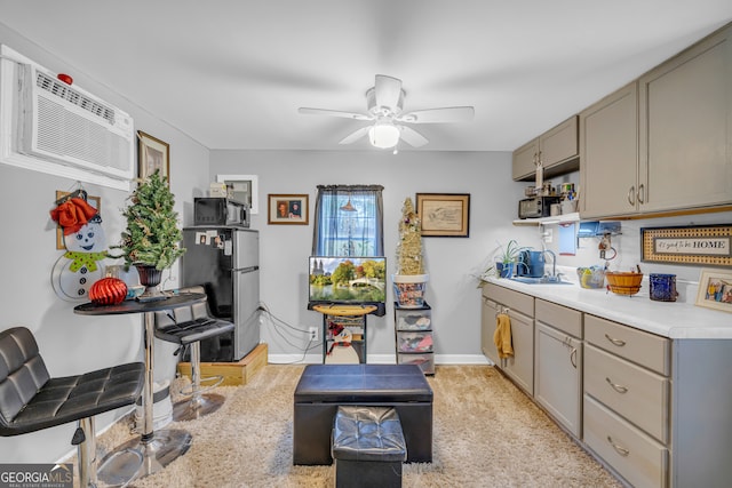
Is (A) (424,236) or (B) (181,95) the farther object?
(A) (424,236)

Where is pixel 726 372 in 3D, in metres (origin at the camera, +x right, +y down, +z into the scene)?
(1.65, 0.59, 1.46)

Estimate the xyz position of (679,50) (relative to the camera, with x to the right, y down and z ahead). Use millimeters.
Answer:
(1671, -1029, 1695)

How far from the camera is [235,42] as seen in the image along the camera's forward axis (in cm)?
164

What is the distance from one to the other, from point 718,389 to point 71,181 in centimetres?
357

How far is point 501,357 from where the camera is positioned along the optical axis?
298 centimetres

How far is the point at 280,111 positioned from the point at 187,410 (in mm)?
2462

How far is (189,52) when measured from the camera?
173cm

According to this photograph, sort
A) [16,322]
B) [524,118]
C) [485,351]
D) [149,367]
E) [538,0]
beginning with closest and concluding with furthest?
[538,0], [16,322], [149,367], [524,118], [485,351]

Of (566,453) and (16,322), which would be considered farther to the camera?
(566,453)

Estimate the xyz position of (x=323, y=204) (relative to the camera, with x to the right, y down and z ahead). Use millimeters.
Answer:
(-474, -442, 3518)

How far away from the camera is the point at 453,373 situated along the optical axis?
10.8 ft

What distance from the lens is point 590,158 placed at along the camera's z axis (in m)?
2.38

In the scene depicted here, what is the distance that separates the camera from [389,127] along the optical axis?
202 cm

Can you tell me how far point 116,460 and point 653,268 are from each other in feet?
12.3

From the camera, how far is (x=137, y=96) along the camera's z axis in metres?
2.29

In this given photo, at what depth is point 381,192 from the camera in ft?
11.5

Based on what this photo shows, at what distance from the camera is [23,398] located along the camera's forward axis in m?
1.40

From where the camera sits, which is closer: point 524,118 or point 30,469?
point 30,469

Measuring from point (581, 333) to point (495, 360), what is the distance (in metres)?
1.29

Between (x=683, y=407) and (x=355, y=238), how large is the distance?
2.72 metres

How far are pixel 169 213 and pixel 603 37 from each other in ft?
8.72

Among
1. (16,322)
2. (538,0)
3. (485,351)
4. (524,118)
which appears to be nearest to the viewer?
(538,0)
